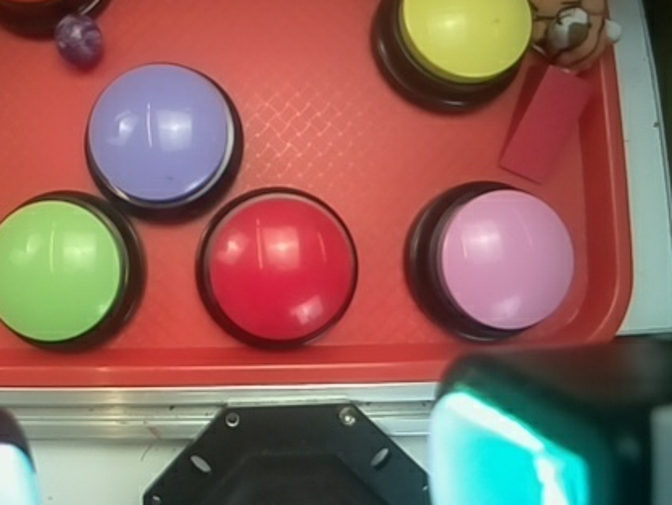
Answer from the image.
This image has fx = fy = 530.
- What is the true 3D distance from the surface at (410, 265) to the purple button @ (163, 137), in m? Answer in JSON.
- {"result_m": 0.149}
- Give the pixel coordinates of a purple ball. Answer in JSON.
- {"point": [79, 39]}
